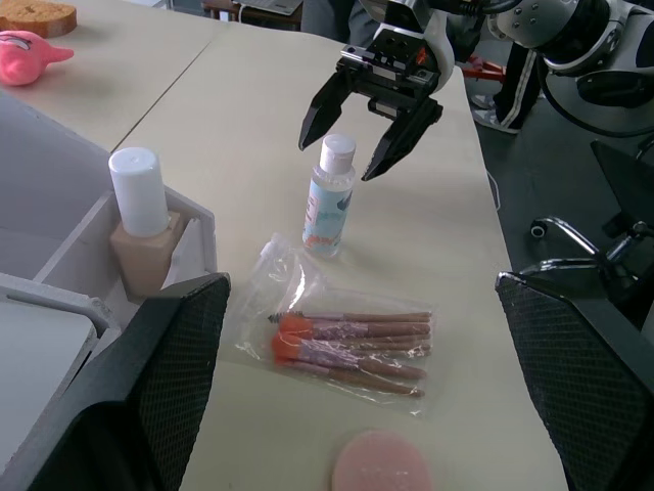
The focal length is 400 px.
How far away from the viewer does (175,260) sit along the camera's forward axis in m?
0.231

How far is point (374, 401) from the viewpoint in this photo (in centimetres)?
25.4

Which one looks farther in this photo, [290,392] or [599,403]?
[290,392]

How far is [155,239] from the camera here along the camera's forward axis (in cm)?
22.5

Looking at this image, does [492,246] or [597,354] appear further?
[492,246]

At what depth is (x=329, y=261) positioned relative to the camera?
331mm

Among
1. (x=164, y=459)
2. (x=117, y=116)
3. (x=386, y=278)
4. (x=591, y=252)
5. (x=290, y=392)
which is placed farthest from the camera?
(x=591, y=252)

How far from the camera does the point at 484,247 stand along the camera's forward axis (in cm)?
36.7

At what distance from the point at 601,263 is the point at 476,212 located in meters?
0.921

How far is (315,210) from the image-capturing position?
0.299 m

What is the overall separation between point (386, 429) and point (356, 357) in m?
0.047

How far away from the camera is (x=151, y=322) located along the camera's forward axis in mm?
70

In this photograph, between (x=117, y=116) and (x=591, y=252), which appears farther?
(x=591, y=252)

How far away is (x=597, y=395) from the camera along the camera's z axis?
6.6cm

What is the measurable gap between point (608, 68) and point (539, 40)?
63mm

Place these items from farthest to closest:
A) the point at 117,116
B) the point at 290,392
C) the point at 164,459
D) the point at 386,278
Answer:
the point at 117,116 > the point at 386,278 > the point at 290,392 > the point at 164,459

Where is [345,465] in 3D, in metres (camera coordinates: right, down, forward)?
(0.011, 0.123, 0.222)

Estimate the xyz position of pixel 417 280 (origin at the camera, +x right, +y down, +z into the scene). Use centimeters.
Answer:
(7.4, 2.9, 32.7)

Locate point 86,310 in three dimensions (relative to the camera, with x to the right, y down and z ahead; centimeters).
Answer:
(-8.3, 2.3, 13.8)

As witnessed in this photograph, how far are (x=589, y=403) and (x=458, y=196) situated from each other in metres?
0.365

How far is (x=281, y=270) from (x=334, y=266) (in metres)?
0.044

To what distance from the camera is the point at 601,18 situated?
0.313 metres

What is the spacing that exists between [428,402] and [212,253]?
174 mm
